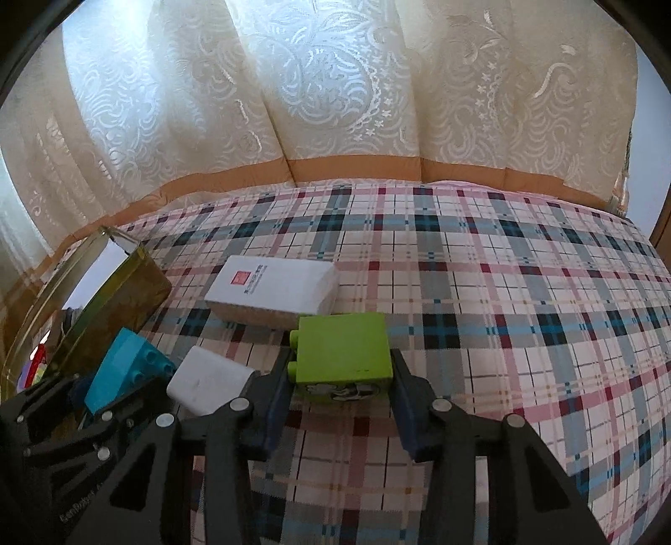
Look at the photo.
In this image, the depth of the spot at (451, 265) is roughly 17 cm.
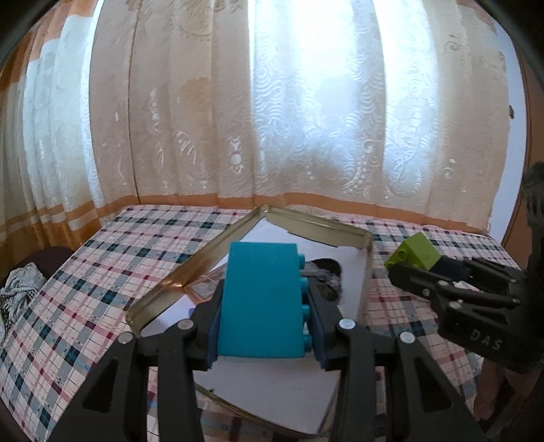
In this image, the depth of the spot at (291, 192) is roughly 46 cm.
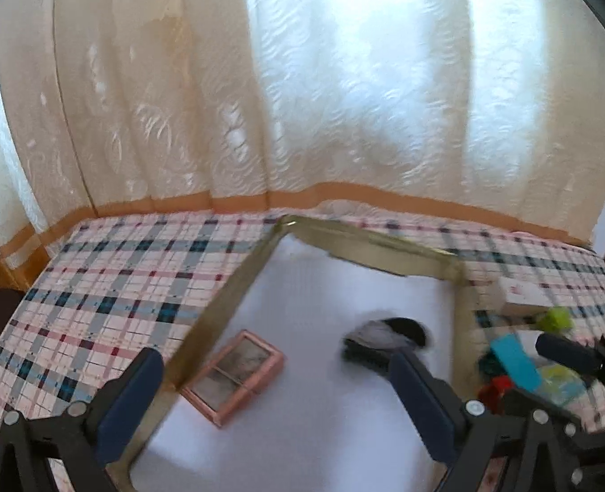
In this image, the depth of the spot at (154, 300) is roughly 25 cm.
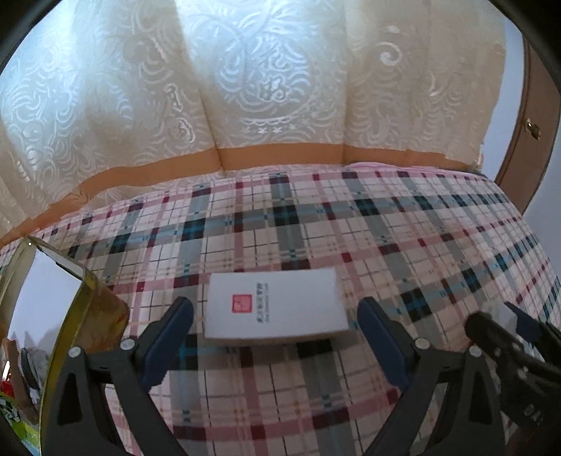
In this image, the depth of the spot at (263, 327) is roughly 10 cm.
